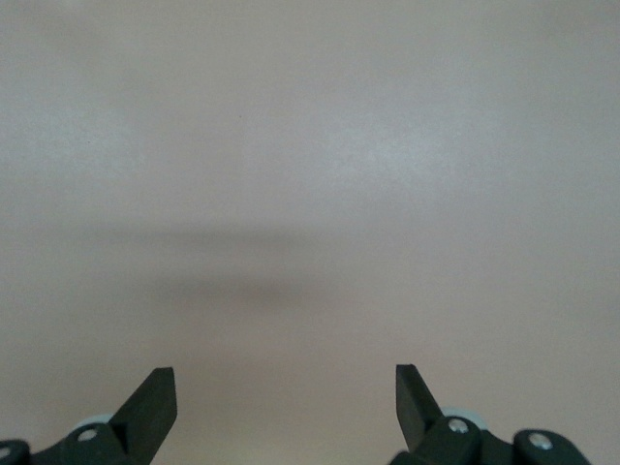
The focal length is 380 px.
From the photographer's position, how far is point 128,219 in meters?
0.62

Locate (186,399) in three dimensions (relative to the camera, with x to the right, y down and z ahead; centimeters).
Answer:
(-22.2, 29.2, 65.6)

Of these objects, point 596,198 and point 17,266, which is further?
point 17,266

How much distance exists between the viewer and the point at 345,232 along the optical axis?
0.61 metres

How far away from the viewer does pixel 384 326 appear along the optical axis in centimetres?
62.3

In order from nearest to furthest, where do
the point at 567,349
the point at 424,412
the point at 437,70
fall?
the point at 424,412 < the point at 437,70 < the point at 567,349

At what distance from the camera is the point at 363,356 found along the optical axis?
2.072 ft

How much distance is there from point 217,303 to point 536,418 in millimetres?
576

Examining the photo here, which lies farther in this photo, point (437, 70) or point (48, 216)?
point (48, 216)

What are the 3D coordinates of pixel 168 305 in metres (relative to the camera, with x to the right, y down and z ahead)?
(-0.245, 0.122, 0.635)

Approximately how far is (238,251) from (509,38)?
1.741 ft

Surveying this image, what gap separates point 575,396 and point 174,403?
0.71 meters

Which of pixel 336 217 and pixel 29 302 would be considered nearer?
pixel 336 217

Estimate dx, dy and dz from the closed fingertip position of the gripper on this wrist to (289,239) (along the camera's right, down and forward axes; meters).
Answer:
(-0.027, -0.050, 0.448)

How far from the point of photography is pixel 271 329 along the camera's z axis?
0.63 metres

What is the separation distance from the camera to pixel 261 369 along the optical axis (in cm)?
64.3

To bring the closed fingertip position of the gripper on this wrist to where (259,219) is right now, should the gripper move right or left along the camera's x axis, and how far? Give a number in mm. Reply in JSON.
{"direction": "left", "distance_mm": 76}

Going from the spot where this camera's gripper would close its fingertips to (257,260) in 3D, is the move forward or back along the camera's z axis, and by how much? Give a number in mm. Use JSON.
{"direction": "forward", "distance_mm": 455}

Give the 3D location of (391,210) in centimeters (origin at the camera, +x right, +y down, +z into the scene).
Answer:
(12.7, -3.7, 59.9)

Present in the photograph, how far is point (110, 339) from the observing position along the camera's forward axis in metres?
0.65

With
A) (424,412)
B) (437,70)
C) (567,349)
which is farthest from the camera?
(567,349)

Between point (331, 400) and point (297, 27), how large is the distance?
61.0cm

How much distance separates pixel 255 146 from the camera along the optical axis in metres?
0.59

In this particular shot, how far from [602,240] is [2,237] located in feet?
3.24

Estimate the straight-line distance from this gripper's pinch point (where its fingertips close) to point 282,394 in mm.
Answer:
532

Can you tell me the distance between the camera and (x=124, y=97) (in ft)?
1.95

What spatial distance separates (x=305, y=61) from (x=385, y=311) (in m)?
0.42
